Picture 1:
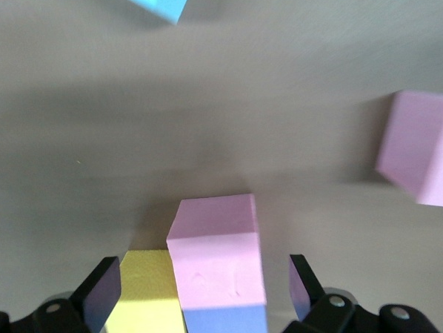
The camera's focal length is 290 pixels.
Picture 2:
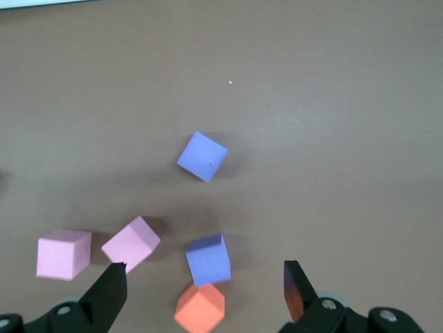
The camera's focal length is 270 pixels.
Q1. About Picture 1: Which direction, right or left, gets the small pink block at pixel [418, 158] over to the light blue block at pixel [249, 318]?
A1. left

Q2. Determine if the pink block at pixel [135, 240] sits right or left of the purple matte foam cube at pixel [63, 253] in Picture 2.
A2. right

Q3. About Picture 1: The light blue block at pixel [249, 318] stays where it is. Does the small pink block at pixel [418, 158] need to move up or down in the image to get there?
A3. down

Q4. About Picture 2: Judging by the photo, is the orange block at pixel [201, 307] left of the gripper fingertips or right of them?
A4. left

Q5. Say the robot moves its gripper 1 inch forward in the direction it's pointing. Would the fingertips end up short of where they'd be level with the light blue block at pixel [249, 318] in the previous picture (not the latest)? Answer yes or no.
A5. yes

